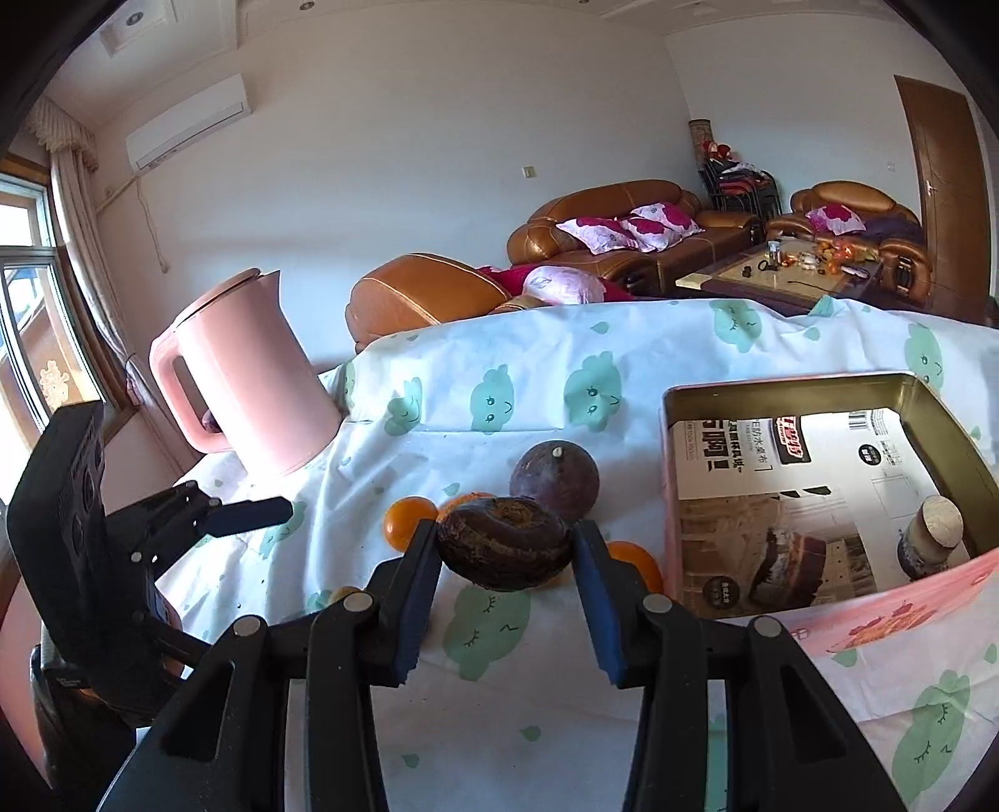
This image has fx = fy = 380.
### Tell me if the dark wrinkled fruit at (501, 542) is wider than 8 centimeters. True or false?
False

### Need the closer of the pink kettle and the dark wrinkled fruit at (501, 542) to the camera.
The dark wrinkled fruit

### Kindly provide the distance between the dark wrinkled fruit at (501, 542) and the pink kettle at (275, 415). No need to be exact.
35 centimeters

